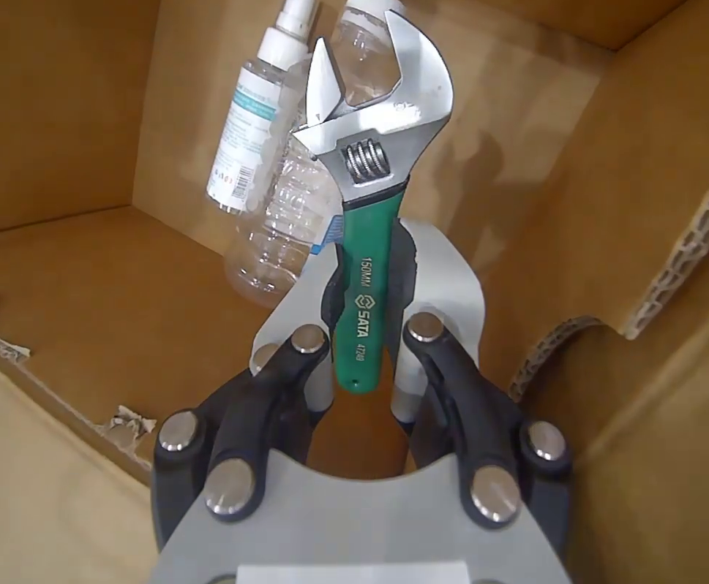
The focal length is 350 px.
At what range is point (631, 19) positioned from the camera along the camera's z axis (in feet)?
0.385

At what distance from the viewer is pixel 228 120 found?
0.204 meters

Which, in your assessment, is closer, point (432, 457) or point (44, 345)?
point (432, 457)

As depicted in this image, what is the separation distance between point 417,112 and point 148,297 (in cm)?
20.7

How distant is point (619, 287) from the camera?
0.074 m

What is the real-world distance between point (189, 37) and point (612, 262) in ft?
0.949

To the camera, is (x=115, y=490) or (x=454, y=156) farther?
(x=454, y=156)

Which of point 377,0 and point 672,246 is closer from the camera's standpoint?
point 672,246

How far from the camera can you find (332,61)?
10.1cm

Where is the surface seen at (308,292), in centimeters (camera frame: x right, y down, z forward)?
(-1.4, 0.0, 10.4)

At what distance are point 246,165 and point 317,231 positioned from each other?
6.0 centimetres

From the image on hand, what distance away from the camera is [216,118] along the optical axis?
246 mm

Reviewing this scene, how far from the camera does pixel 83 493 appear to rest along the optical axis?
0.497 ft

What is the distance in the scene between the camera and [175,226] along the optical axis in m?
0.292

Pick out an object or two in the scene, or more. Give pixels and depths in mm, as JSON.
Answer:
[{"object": "wrench", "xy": [369, 154], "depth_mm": 95}]

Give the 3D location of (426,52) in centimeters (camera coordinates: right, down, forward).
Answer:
(1.9, -6.6, 8.8)

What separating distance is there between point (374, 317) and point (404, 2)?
178 millimetres

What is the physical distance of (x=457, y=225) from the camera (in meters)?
0.218
